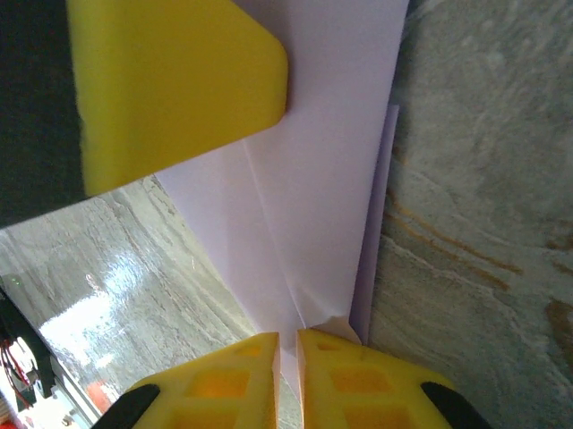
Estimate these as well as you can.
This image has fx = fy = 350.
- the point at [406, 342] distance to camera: 2.9 inches
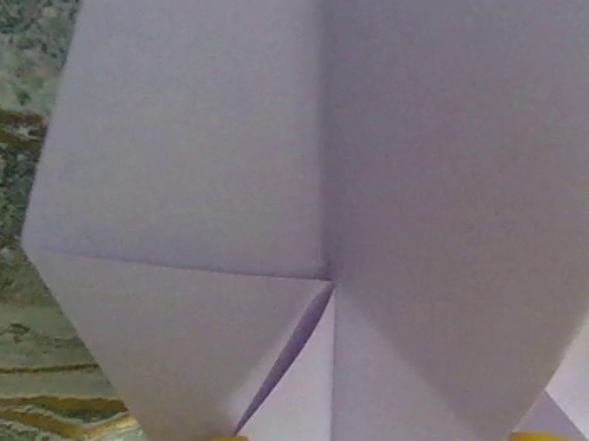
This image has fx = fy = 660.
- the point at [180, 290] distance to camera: 3.6 inches
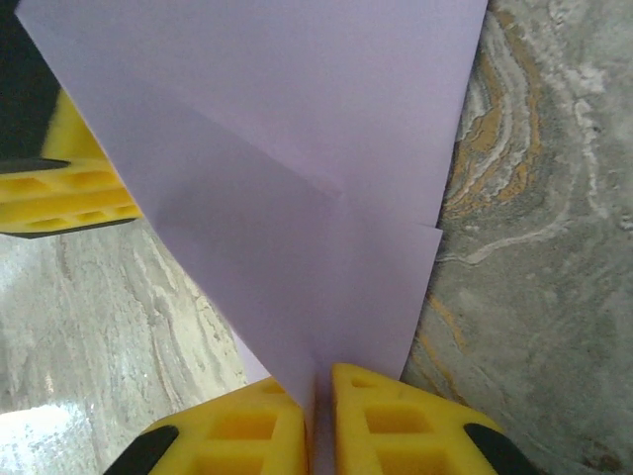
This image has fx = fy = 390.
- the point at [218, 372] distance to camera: 4.8 inches
